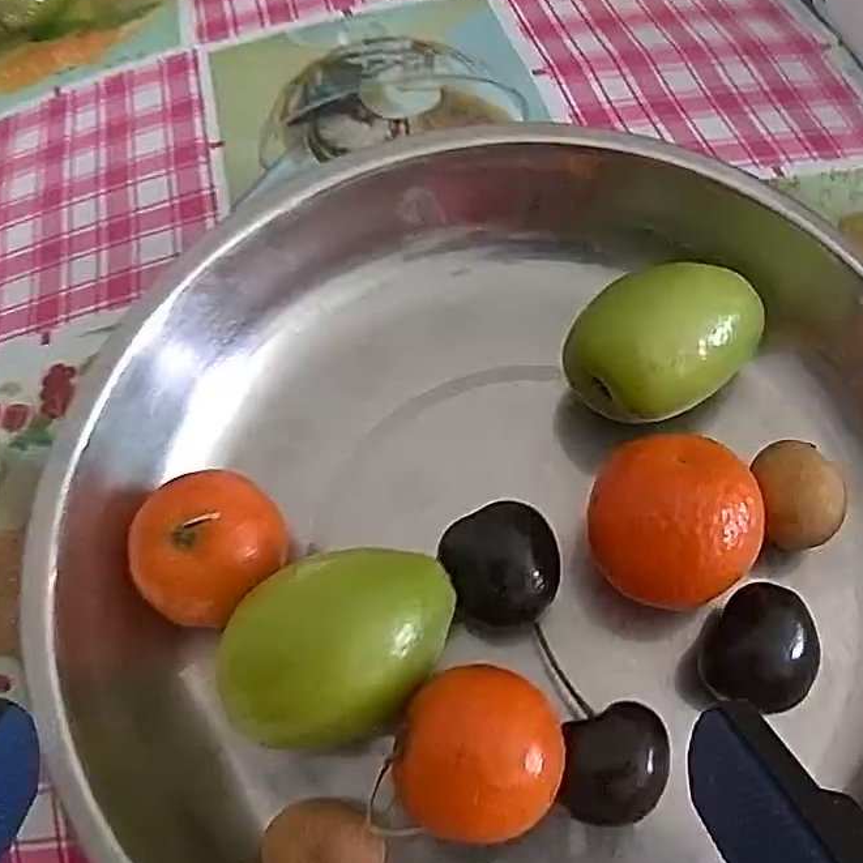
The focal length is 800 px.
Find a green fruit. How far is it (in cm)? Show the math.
Position in the image: (329, 646)
Opposite edges: (215, 663), (447, 634)
Span in the image = sqrt((447 - 215)**2 + (663 - 634)**2) = 234 px
Real span ~ 4.9 cm
Depth = focal length * real span / span in the image = 800 * 4.9 / 234 = 16.8 cm
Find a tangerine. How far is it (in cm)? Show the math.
Position in the image: (205, 534)
Opposite edges: (146, 601), (257, 487)
Span in the image = sqrt((257 - 146)**2 + (601 - 487)**2) = 159 px
Real span ~ 3.6 cm
Depth = focal length * real span / span in the image = 800 * 3.6 / 159 = 18.1 cm
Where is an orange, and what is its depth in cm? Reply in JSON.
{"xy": [676, 517], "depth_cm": 15.5}
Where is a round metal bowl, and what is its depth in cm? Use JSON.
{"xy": [358, 346], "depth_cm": 21.8}
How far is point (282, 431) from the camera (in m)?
0.212
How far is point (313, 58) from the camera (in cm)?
27.3
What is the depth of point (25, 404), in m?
0.231
